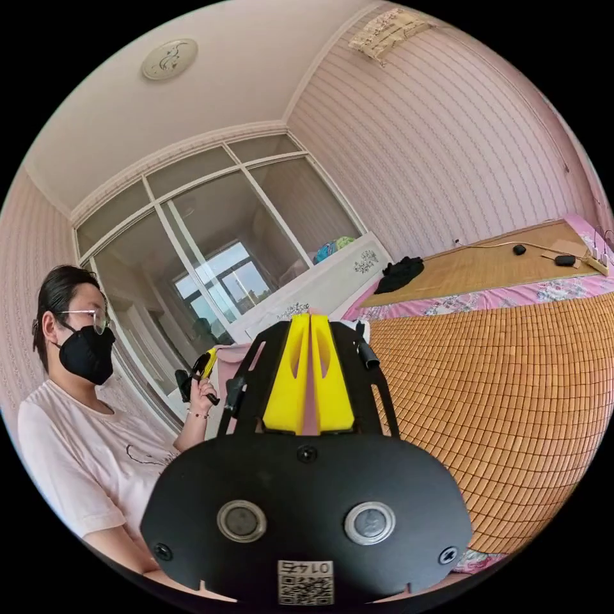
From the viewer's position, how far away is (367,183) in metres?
1.645

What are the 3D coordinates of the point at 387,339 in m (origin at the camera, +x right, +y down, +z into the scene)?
(0.477, 0.159, 1.004)

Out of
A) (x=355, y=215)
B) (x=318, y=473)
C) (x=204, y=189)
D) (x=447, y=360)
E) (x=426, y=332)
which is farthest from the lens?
(x=355, y=215)

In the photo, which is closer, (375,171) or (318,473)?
(318,473)

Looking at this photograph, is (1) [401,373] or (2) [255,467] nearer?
(2) [255,467]

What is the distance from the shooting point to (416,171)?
1.193m

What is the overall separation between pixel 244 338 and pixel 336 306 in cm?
88.9

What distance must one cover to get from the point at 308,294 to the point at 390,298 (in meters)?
0.736

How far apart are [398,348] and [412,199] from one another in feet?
5.123

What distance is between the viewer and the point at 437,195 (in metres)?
1.209

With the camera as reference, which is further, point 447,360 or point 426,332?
point 426,332

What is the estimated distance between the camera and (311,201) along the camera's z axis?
1.890m

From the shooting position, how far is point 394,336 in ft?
3.261

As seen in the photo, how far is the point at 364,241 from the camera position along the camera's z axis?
196.2cm

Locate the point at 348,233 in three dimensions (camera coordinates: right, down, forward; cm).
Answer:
(49.6, -98.1, 206.0)

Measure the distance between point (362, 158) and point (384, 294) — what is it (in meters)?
1.516

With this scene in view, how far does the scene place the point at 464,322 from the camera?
26.96 inches

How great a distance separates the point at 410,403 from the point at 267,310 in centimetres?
125.2

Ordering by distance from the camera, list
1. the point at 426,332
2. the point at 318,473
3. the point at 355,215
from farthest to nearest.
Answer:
the point at 355,215, the point at 426,332, the point at 318,473

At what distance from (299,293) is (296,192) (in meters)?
1.246

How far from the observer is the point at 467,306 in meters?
0.744

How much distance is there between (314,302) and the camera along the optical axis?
1.643 meters

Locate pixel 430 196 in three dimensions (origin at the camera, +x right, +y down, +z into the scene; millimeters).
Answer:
(1185, -1129, 1264)
